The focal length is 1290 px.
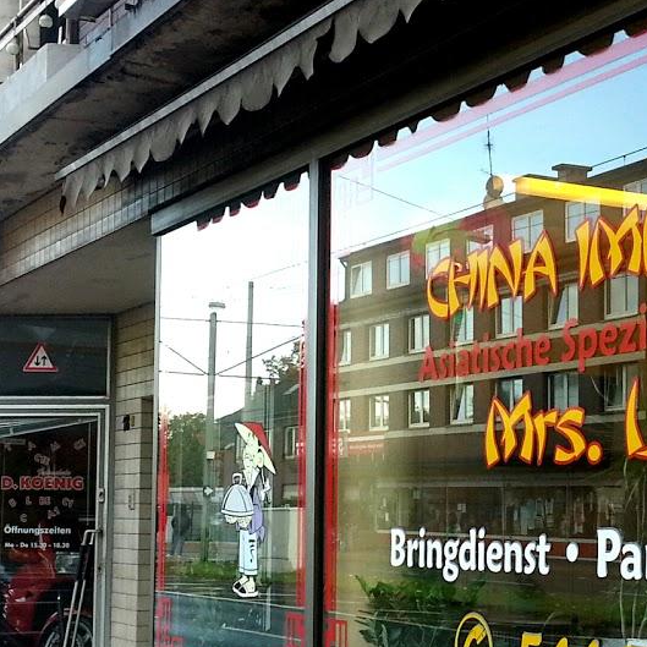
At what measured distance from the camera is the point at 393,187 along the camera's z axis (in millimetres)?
5507

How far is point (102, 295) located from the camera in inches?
380

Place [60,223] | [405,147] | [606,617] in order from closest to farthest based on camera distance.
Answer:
1. [606,617]
2. [405,147]
3. [60,223]

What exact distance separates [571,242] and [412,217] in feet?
3.06

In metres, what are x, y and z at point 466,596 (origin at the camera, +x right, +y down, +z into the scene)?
(0.54, 1.03, 4.83)

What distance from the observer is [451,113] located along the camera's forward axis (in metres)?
5.16

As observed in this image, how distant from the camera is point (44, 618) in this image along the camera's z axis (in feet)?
32.8

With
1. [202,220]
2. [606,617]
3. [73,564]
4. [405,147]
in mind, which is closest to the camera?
[606,617]

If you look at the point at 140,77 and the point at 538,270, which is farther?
the point at 140,77

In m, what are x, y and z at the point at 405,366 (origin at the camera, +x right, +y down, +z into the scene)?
(0.33, 0.18, 5.35)

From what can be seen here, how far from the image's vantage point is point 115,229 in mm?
7648

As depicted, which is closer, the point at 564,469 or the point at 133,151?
the point at 564,469

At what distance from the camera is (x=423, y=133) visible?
531 centimetres

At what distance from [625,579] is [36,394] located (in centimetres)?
691

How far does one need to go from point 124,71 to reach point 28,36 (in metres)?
2.91

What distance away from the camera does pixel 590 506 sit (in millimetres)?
4359

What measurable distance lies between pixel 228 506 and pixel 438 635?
188 centimetres

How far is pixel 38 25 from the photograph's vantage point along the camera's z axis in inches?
337

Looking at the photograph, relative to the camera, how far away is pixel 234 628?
6.23m

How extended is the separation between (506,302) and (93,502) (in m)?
6.06

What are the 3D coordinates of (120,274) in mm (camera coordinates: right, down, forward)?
(-1409, -340, 8918)

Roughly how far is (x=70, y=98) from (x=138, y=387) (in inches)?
143

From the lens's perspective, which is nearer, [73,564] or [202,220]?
[202,220]
